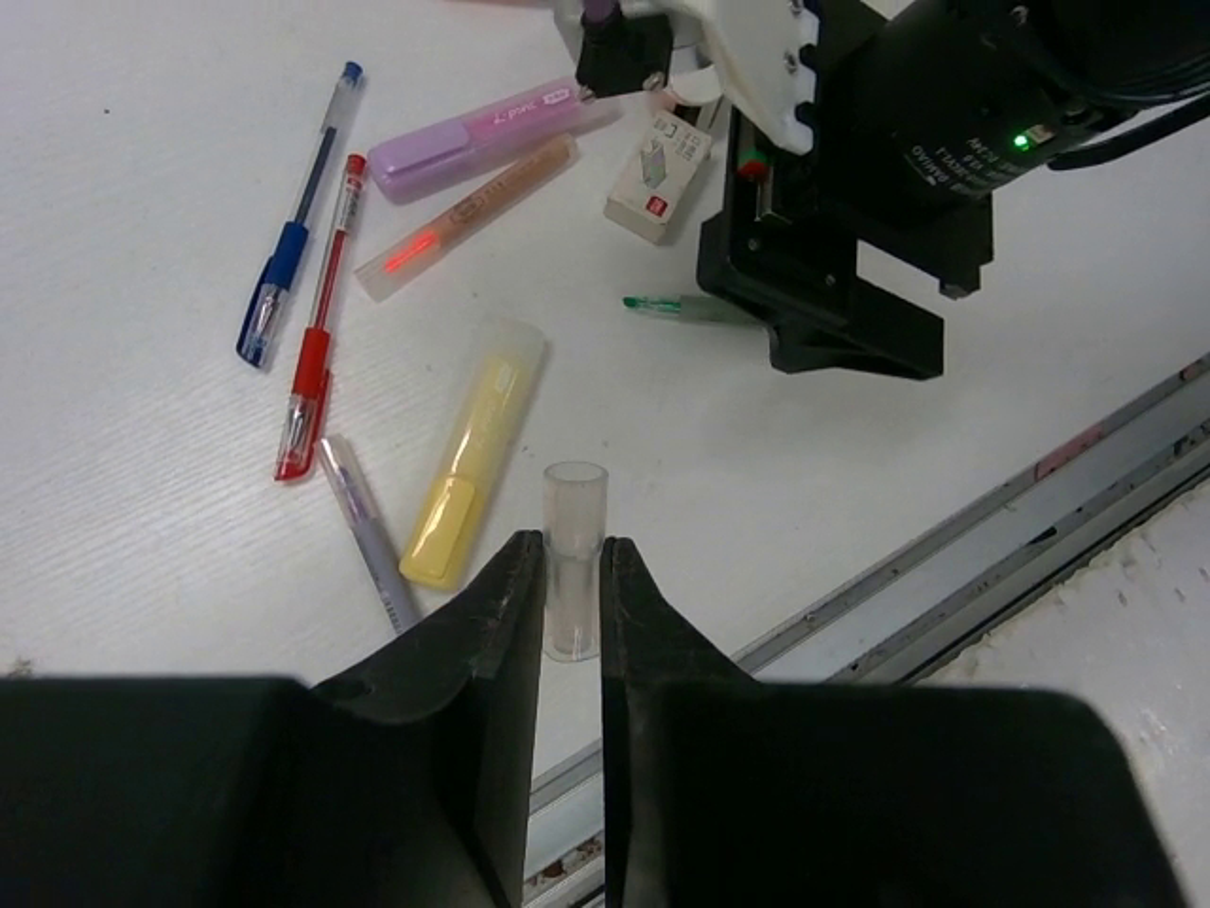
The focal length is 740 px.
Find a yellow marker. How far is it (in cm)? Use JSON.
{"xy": [511, 345], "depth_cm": 31.8}
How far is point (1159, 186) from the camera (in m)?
0.385
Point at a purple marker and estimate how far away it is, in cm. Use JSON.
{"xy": [473, 142], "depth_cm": 32.9}
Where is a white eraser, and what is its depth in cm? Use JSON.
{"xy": [649, 190], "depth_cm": 33.1}
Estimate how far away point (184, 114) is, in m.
0.327
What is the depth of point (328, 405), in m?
0.312
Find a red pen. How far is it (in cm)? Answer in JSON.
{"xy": [309, 396], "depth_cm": 30.5}
